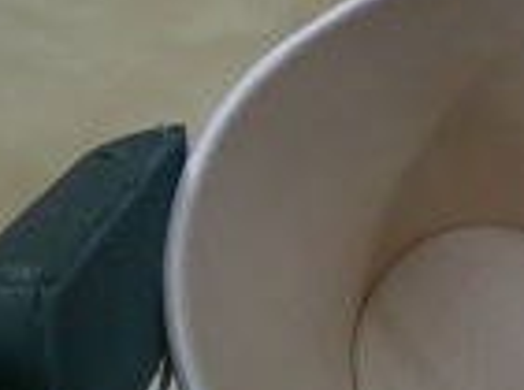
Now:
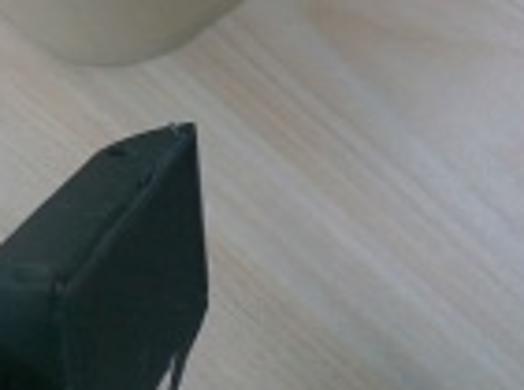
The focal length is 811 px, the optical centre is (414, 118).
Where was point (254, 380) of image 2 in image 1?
out of view
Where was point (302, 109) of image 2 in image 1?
out of view
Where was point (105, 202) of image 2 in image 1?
on the gripper
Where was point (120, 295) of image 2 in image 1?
on the gripper
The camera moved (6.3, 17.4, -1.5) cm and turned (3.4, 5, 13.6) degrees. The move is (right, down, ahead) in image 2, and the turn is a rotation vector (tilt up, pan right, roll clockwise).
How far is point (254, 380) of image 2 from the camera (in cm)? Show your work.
Match in image 1: out of view, so can't triangulate
Depth ~ 14.9 cm
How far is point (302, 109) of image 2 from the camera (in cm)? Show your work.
Match in image 1: out of view, so can't triangulate
Depth ~ 17.7 cm
